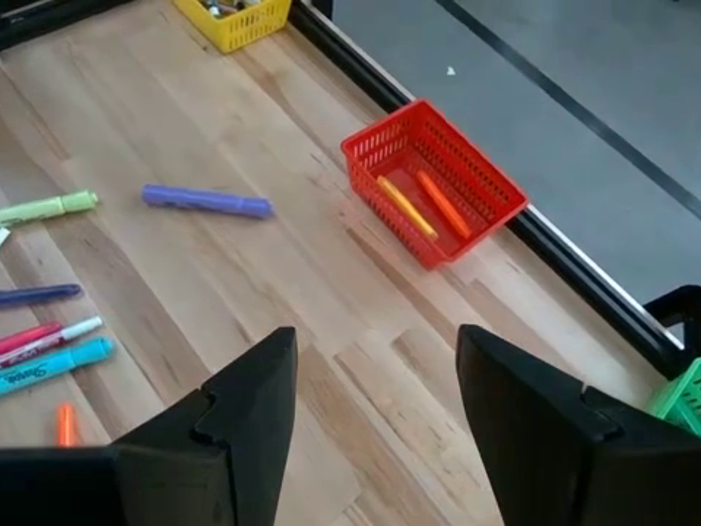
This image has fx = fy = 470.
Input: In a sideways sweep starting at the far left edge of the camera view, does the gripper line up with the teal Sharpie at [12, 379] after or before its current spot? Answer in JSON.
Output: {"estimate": "before"}
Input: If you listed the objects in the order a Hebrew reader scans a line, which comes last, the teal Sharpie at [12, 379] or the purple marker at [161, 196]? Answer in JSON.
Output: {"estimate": "the teal Sharpie"}
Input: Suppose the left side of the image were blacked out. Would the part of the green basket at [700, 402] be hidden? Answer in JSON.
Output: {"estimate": "no"}
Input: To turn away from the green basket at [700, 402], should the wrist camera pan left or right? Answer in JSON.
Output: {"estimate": "left"}
